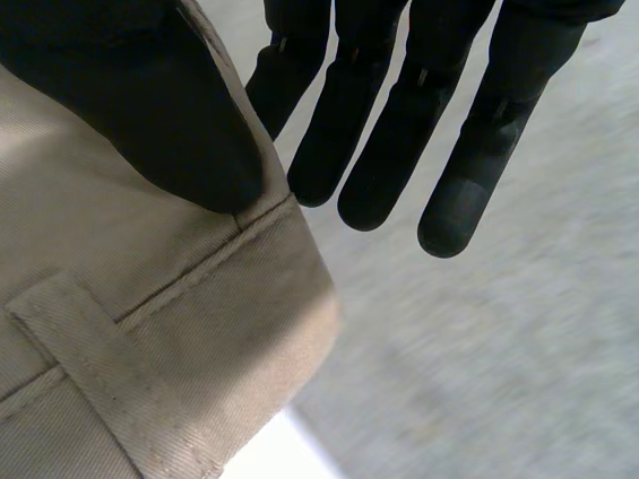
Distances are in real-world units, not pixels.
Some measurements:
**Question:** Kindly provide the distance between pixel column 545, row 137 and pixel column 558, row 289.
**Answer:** 0.18 meters.

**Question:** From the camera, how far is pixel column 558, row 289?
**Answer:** 0.53 meters.

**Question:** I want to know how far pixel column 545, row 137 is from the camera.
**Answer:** 0.53 meters.

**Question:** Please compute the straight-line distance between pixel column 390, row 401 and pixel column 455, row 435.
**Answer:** 0.09 meters.

